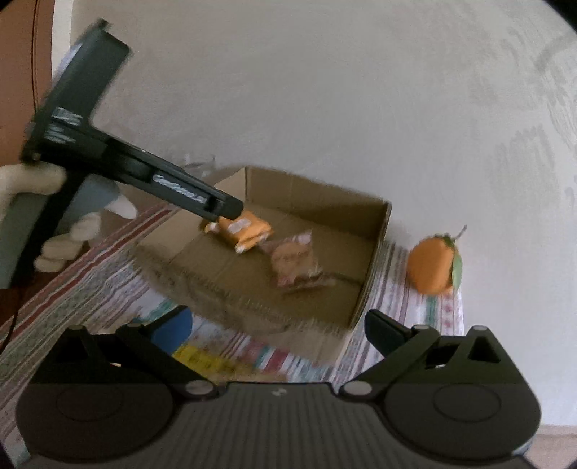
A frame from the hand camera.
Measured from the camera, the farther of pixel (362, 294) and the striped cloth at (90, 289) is the striped cloth at (90, 289).
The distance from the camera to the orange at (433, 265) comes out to thirty-one centimetres.
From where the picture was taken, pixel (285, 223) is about forty-four centimetres away.
